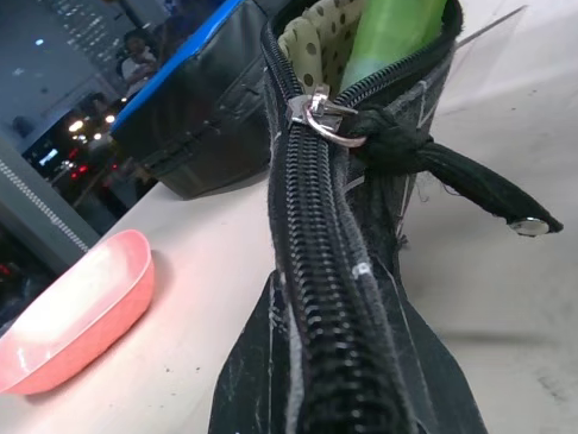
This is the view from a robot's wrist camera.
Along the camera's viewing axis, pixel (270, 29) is 4.7 in out.
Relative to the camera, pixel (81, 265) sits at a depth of 16.2 in.
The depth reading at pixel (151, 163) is 17.9 in.
